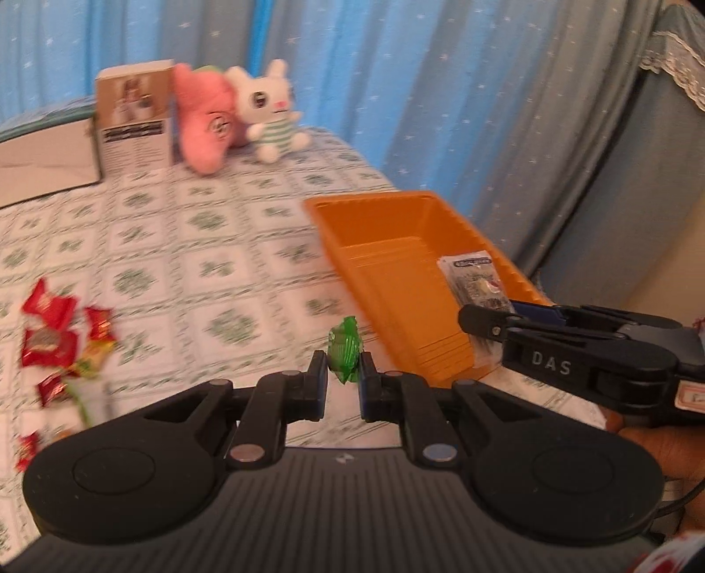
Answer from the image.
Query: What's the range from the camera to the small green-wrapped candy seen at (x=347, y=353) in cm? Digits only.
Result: 14.0
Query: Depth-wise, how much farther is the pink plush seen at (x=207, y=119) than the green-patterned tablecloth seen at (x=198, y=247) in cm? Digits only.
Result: 11.2
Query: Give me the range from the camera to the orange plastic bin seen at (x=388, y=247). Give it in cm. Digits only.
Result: 46.3
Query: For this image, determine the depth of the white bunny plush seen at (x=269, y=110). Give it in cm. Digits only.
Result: 51.1
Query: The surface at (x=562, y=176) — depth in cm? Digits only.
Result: 99.1
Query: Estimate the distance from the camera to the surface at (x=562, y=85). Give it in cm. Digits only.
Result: 77.5
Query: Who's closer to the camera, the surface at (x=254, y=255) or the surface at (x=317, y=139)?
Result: surface at (x=254, y=255)
